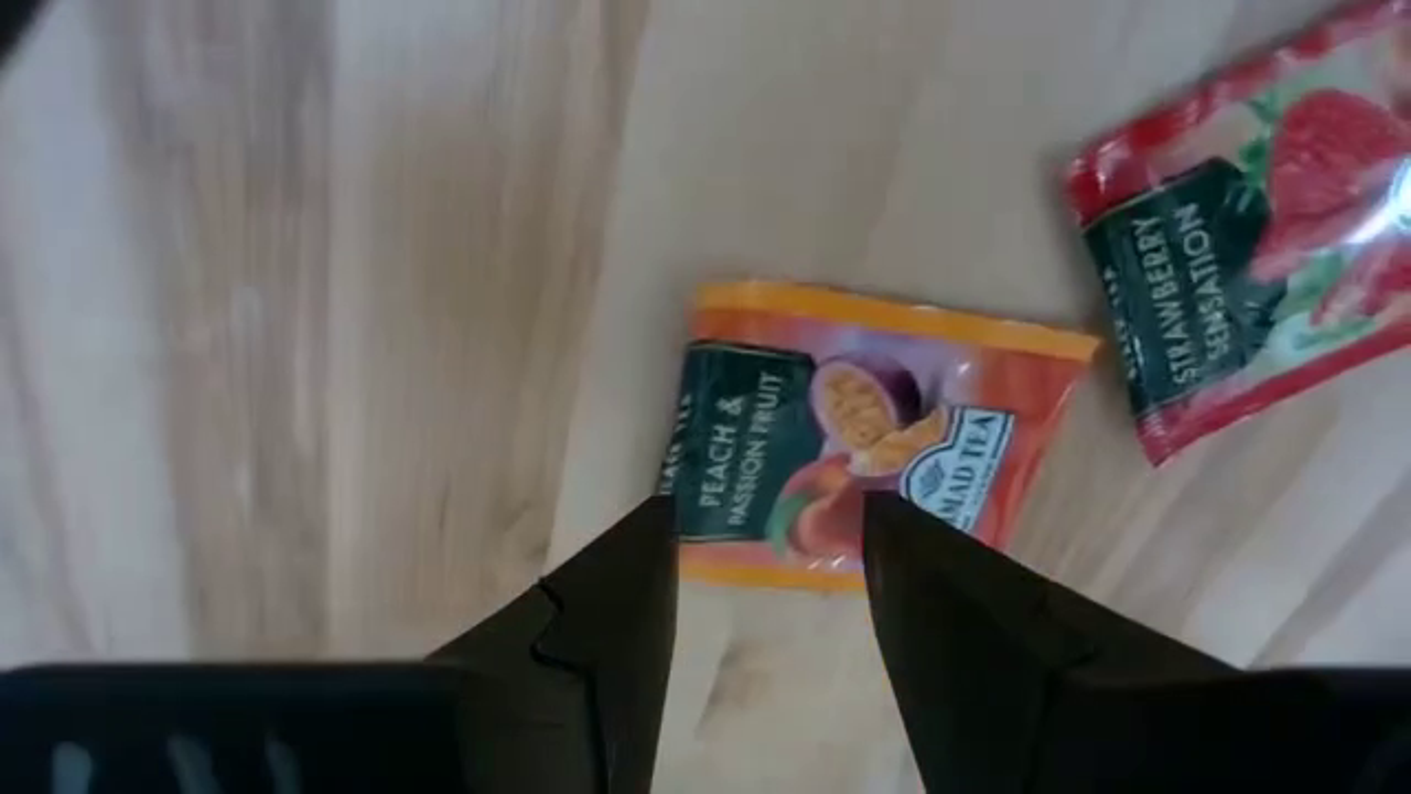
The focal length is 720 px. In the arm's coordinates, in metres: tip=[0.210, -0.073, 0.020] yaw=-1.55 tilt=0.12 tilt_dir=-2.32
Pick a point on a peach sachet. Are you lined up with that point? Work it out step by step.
Peach sachet: pixel (869, 433)
Going straight down, the gripper lands at: (747, 430)
Offset right in the image ~ 0.025 m
Offset up in the image ~ -0.003 m
Image right, in the arm's axes = (cos(yaw), sin(yaw)) = (cos(-1.55), sin(-1.55)) = (0.021, -1.000)
Image up, in the arm's axes = (-sin(yaw), cos(yaw)) = (1.000, 0.021)
Move = offset right * image right + offset up * image up = 0.025 * (0.021, -1.000) + (-0.003) * (1.000, 0.021) = (-0.002, -0.025) m
New position = tip + move = (0.210, -0.073) + (-0.002, -0.025) = (0.208, -0.098) m
Length of the move = sqrt((-0.002)**2 + (-0.025)**2) = 0.025 m
Lined up (within 0.02 m)? 0.025 >= 0.02, so no
